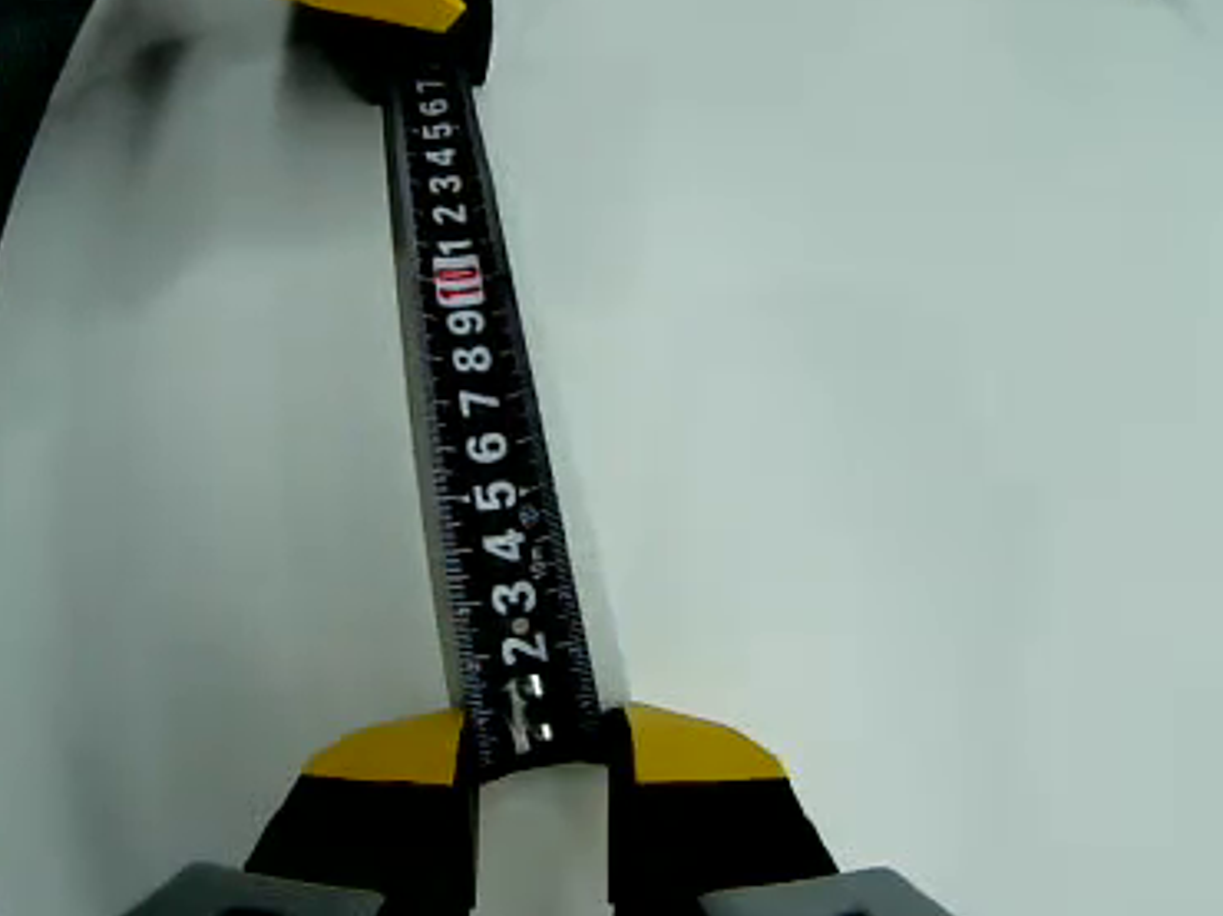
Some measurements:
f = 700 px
To fit around the black tape measure, the fingers should spread 0.024 m.
